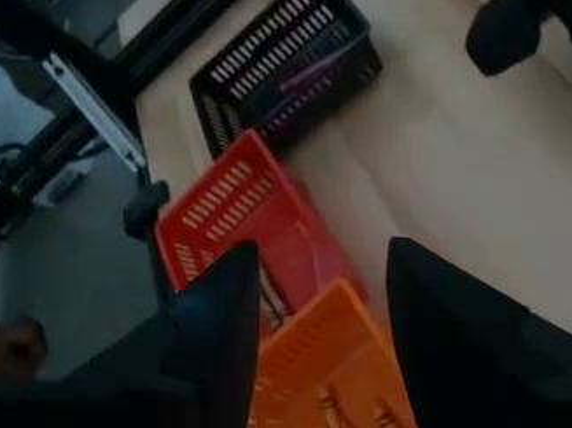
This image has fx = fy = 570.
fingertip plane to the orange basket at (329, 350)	0.188m
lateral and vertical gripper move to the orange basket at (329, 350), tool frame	0.024m right / 0.174m down
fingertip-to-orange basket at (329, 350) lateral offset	0.024m right
